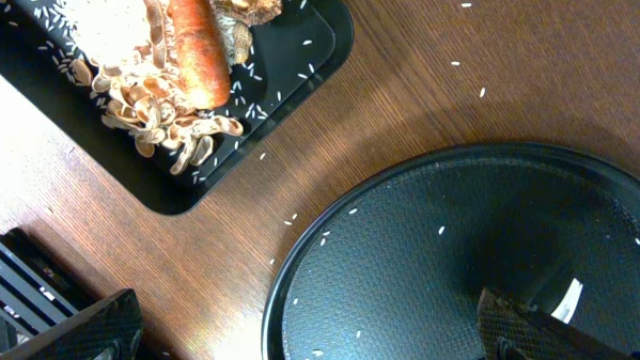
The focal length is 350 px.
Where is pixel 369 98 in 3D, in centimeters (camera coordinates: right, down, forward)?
(3.6, -6.0, 26.0)

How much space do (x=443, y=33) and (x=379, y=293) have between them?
21.1cm

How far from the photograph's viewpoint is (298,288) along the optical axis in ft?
0.977

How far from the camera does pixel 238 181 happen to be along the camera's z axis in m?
0.279

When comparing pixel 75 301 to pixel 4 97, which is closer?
pixel 4 97

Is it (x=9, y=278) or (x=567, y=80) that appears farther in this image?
(x=9, y=278)

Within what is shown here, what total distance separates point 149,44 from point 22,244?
0.215 metres

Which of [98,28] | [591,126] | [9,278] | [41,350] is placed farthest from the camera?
[9,278]

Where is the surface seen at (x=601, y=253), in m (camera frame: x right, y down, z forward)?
(0.229, 0.060, 0.284)

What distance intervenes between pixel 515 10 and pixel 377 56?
98 millimetres

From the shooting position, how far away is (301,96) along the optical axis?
256 mm

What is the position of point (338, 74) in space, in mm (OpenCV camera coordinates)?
(13, -77, 255)

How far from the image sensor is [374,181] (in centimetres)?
26.5

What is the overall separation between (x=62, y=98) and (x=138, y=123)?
5.9 cm

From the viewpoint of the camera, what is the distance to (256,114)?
26.1cm

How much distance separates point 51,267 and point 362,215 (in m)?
0.279

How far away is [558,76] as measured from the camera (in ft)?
0.832

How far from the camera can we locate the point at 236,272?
0.989 feet

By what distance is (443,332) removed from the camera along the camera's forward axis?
0.308 metres

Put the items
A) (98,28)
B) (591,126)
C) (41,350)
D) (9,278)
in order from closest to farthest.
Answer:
(41,350) → (98,28) → (591,126) → (9,278)

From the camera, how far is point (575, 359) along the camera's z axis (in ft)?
0.203

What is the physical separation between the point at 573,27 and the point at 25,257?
0.465 meters

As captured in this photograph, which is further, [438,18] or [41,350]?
[438,18]
